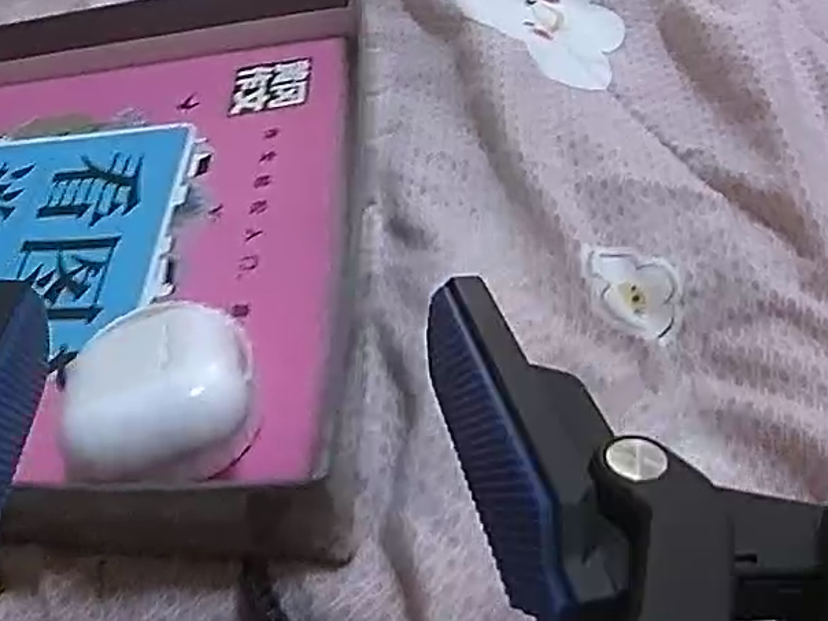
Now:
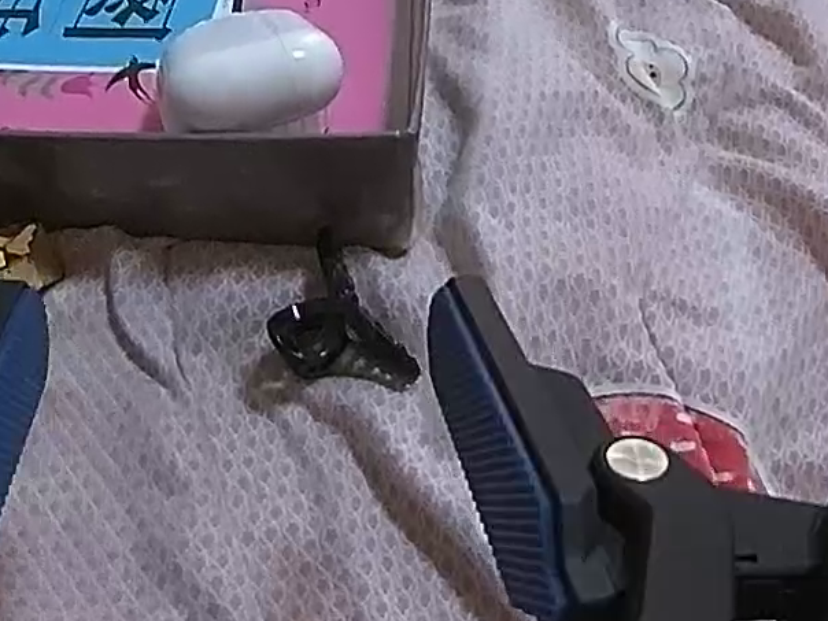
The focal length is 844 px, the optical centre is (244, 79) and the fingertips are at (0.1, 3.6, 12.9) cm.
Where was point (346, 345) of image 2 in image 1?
out of view
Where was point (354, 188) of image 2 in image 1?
[273, 522]
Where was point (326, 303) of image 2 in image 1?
out of view
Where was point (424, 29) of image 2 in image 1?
[366, 289]
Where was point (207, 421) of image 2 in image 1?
out of view
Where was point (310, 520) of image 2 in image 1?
out of view
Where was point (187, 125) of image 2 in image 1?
[84, 476]
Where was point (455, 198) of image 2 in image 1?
[398, 503]
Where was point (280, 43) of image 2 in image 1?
[173, 380]
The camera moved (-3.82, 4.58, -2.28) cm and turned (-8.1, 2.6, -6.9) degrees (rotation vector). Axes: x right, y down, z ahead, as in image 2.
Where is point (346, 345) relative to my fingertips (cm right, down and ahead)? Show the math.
In image 1: out of view, so can't triangulate
Depth: about 19.0 cm
Right of the camera: about 2.4 cm
Down from the camera: about 6.2 cm
From the fingertips = (right, down, depth) - fingertips = (2.4, 6.2, 19.0) - (0.1, 3.6, 12.9) = (2.3, 2.6, 6.1) cm
Is that point where the fingertips would close? no
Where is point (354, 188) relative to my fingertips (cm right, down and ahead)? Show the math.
In image 1: (273, 522)
Lens distortion: too large to triangulate
Depth: about 20.1 cm
Right of the camera = (x - centre x) * depth / focal length = (354 - 244) * 20.1 / 844 = 2.6 cm
Down from the camera = (y - centre y) * depth / focal length = (188 - 79) * 20.1 / 844 = 2.6 cm
From the fingertips = (right, down, depth) - fingertips = (2.6, 2.6, 20.1) - (0.1, 3.6, 12.9) = (2.5, -1.0, 7.2) cm
Is that point where the fingertips would close? no
